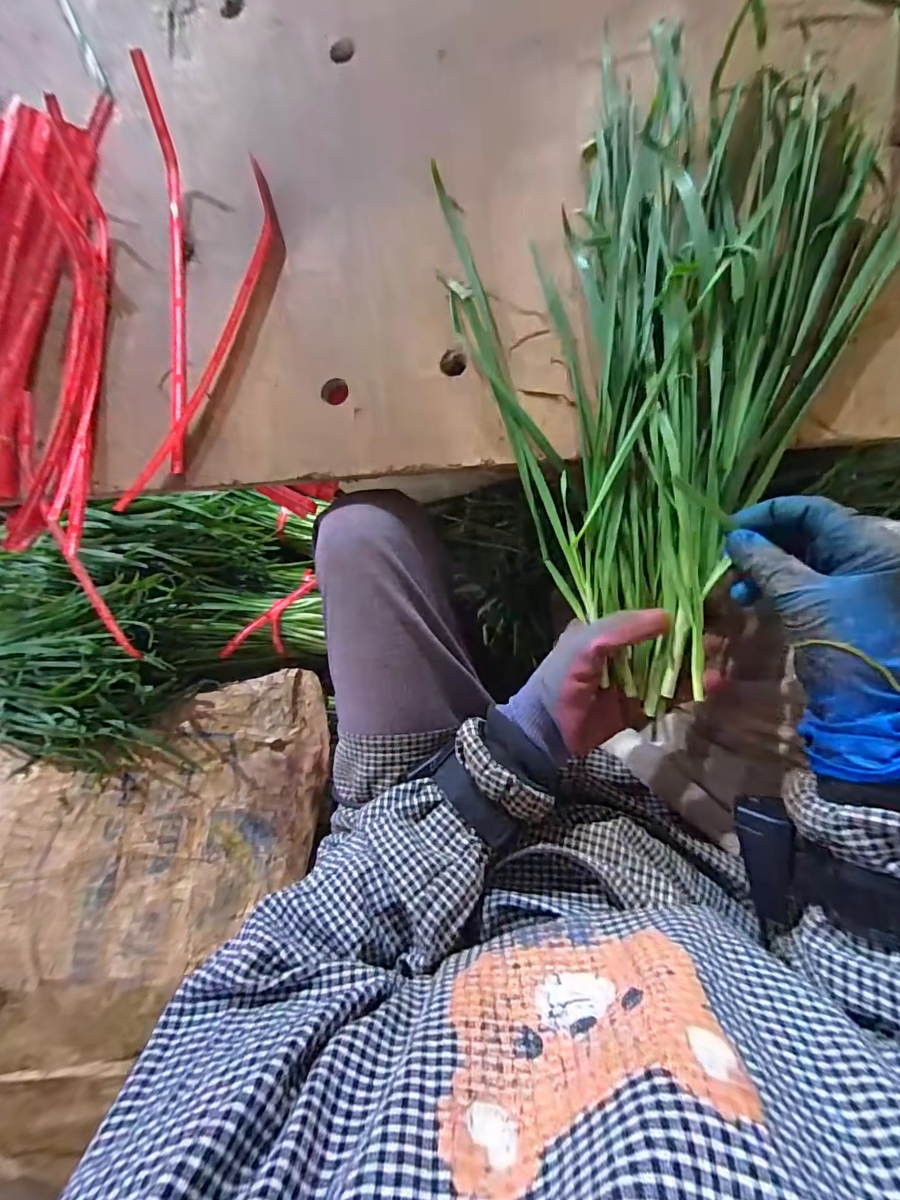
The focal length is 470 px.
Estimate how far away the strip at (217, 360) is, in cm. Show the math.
Edges: (260, 166), (123, 510)
Real size ≈ 30.8 cm
Size in the image = √((260 − 123)² + (510 − 166)²) = 370 px
Distance = focal length × real size ÷ size in the image = 470 × 30.8 ÷ 370 = 39.1 cm
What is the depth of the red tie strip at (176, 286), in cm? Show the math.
Edges: (140, 50), (182, 472)
Real size ≈ 34.0 cm
Size in the image = √((182 − 140)² + (472 − 50)²) = 424 px
Distance = focal length × real size ÷ size in the image = 470 × 34.0 ÷ 424 = 37.7 cm
